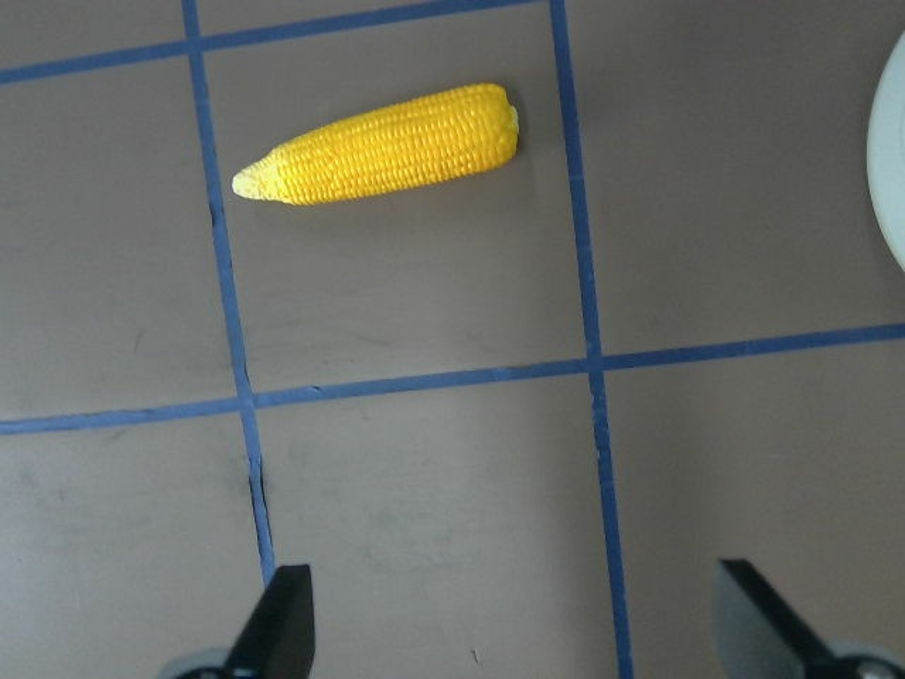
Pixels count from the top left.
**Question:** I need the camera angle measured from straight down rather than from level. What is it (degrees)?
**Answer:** 7

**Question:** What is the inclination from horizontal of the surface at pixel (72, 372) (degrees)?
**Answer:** 0

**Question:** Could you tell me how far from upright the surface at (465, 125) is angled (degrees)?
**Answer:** 88

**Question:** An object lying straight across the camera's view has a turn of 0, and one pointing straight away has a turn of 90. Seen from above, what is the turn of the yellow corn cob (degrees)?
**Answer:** 12

